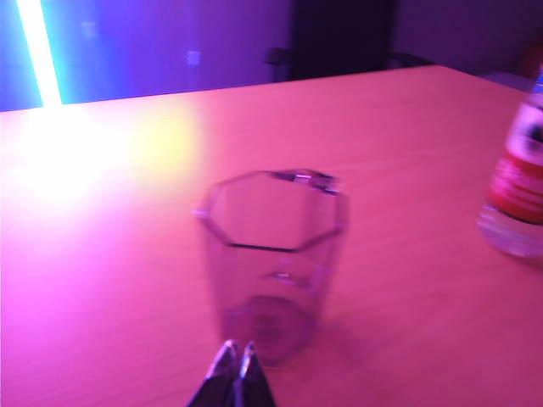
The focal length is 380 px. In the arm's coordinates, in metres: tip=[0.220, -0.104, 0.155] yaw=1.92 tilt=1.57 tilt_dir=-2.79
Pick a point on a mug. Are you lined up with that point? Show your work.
Mug: pixel (271, 264)
Where the gripper would land, going straight down: below the image
Error right in the image: about 0.006 m
Error up in the image: about 0.085 m
Image right, in the arm's axes = (cos(yaw), sin(yaw)) = (cos(1.92), sin(1.92)) = (-0.342, 0.940)
Image up, in the arm's axes = (-sin(yaw), cos(yaw)) = (-0.940, -0.342)
Move = error right * image right + error up * image up = 0.006 * (-0.342, 0.940) + 0.085 * (-0.940, -0.342) = (-0.082, -0.023) m
Target = tip + move = (0.220, -0.104) + (-0.082, -0.023) = (0.138, -0.127) m
Distance to move = sqrt((-0.082)^2 + (-0.023)^2) = 0.085 m
Lined up (within 0.02 m)? 0.085 >= 0.02, so no
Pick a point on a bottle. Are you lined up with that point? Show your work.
Bottle: pixel (517, 187)
Where the gripper would land, going straight down: below the image
Error right in the image: about 0.204 m
Error up in the image: about 0.222 m
Image right, in the arm's axes = (cos(yaw), sin(yaw)) = (cos(1.92), sin(1.92)) = (-0.342, 0.940)
Image up, in the arm's axes = (-sin(yaw), cos(yaw)) = (-0.940, -0.342)
Move = error right * image right + error up * image up = 0.204 * (-0.342, 0.940) + 0.222 * (-0.940, -0.342) = (-0.278, 0.116) m
Target = tip + move = (0.220, -0.104) + (-0.278, 0.116) = (-0.058, 0.012) m
Distance to move = sqrt((-0.278)^2 + 0.116^2) = 0.301 m
Lined up (within 0.02 m)? 0.301 >= 0.02, so no
